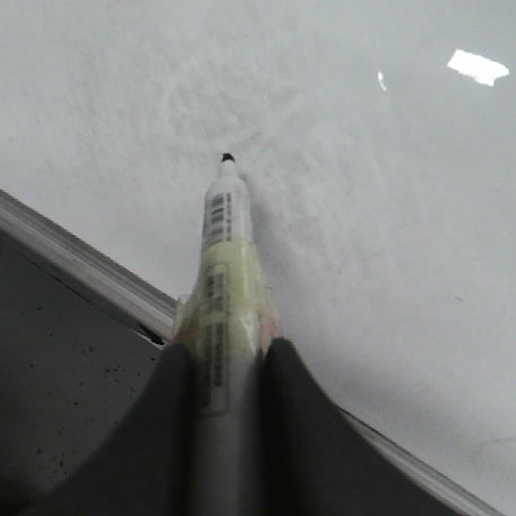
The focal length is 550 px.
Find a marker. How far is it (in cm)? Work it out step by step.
Position in the image: (225, 324)
Opposite edges: (173, 335), (277, 335)
Size in the image = 277 − 173 = 104 px
Real size ≈ 2.4 cm
Distance from the camera = focal length × real size ÷ size in the image = 550 × 2.4 ÷ 104 = 12.7 cm
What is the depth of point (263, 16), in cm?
18.9
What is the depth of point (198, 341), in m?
0.116
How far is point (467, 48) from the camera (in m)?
0.163
